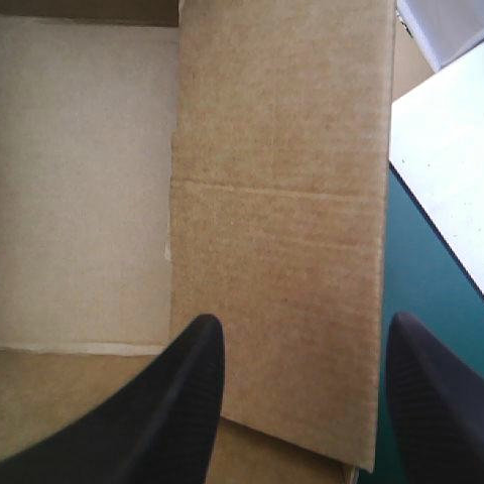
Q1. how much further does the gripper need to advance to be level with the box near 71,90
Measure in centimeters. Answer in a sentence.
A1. Looking down the gripper's axis, the fingertips are behind the box near 71,90 by 16.7 cm.

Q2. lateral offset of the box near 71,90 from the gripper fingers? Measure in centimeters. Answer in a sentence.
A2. The side offset from the fingertips to the box near 71,90 works out to 12.0 cm left.

